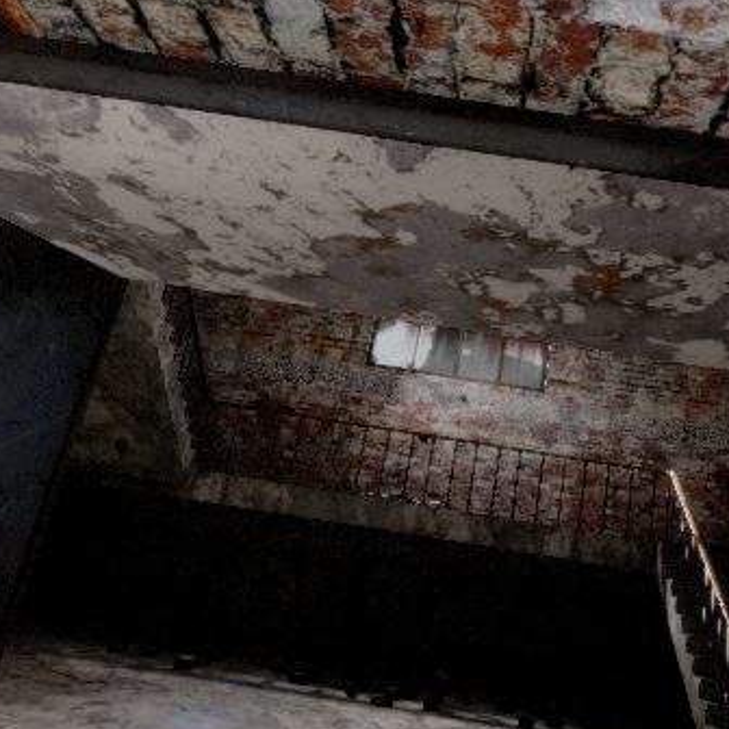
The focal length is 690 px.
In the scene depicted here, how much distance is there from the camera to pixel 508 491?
939 centimetres

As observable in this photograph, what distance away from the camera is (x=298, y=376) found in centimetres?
1017

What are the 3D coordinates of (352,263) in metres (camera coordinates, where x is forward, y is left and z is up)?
(4.83, 0.06, 0.71)

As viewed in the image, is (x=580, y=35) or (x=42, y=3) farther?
(x=42, y=3)

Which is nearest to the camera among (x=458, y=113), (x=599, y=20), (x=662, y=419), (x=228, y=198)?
(x=599, y=20)

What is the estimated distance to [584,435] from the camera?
9.40 metres

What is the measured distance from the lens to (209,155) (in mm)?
3680

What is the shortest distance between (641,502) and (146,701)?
6.22 m

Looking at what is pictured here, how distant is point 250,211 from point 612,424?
679cm

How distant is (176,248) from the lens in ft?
17.4

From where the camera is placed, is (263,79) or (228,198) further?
(228,198)

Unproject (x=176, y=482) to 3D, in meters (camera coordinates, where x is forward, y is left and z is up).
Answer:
(8.19, 1.95, -1.23)

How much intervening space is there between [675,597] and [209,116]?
608cm

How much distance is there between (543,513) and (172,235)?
632cm

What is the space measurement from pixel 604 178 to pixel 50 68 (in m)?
2.45

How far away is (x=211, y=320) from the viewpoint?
10.5m

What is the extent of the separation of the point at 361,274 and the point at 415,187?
61.3 inches

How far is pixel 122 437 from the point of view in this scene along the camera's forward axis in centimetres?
800

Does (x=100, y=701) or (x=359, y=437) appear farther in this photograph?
(x=359, y=437)

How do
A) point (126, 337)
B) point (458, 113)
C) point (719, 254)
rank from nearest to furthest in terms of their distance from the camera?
1. point (458, 113)
2. point (719, 254)
3. point (126, 337)

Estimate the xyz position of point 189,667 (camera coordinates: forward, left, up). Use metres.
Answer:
(7.20, 1.54, -2.78)

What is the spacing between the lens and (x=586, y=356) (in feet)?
31.6

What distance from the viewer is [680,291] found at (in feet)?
13.4
